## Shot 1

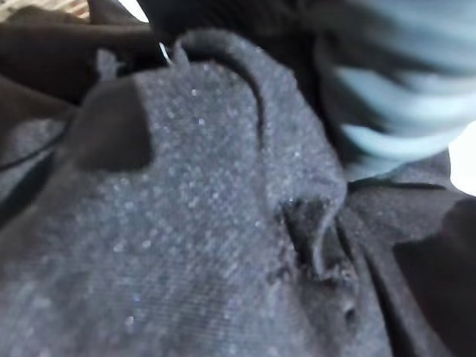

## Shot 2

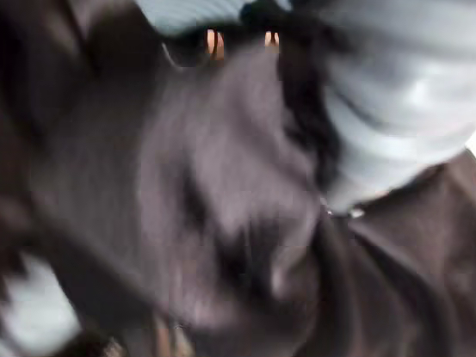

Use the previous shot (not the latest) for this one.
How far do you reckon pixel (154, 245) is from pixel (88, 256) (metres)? 0.010m
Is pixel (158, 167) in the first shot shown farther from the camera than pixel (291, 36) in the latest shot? no
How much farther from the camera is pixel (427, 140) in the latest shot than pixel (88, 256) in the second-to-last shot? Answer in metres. 0.022m
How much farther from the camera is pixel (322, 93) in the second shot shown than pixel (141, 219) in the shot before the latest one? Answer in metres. 0.023m
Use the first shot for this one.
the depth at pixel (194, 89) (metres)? 0.058m
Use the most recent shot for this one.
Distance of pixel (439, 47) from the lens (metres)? 0.048m
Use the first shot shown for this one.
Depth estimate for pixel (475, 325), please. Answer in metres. 0.059m
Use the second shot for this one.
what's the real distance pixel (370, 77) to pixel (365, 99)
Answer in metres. 0.006m
